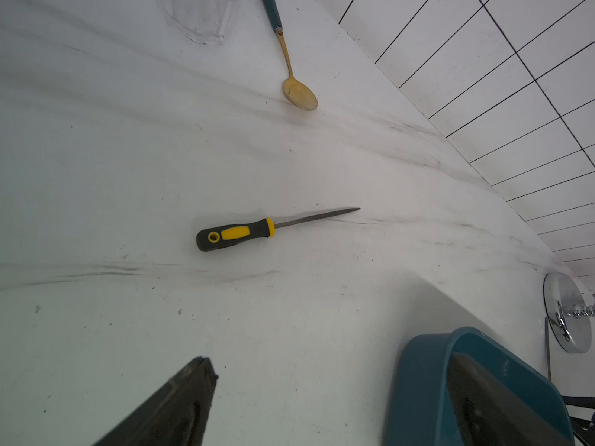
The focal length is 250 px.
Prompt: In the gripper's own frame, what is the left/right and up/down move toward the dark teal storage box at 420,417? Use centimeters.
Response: right 8.4 centimeters, then down 14.3 centimeters

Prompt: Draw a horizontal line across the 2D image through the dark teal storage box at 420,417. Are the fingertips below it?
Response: no

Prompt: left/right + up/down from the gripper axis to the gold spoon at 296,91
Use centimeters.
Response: left 2.6 centimeters, then up 8.5 centimeters

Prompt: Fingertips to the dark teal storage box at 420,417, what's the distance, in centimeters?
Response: about 17.5 centimeters

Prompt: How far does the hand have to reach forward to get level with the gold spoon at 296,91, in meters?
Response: about 0.251 meters

